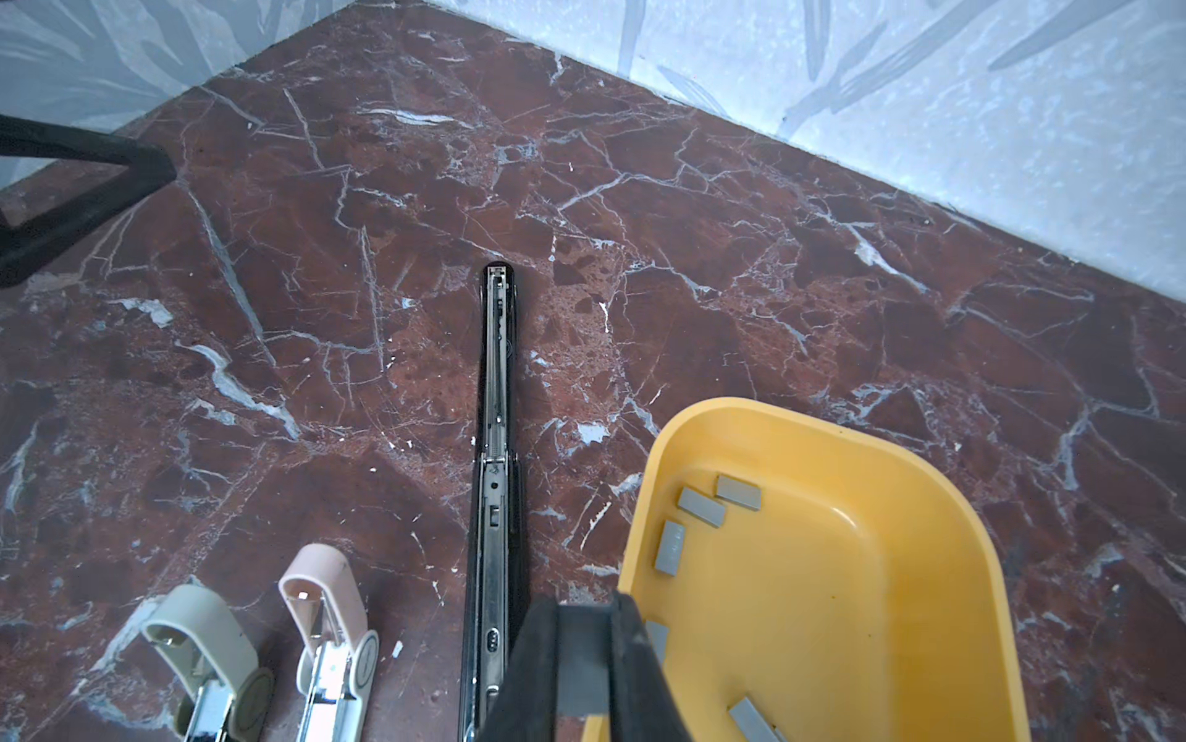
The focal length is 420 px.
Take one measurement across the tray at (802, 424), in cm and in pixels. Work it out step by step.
Actual size ≈ 17.3 cm
Edges: (621, 569), (1000, 569)
Apparent size = 1000 - 621 = 379 px
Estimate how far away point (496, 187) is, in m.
0.389
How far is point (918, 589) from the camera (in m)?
0.220
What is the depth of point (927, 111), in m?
0.392
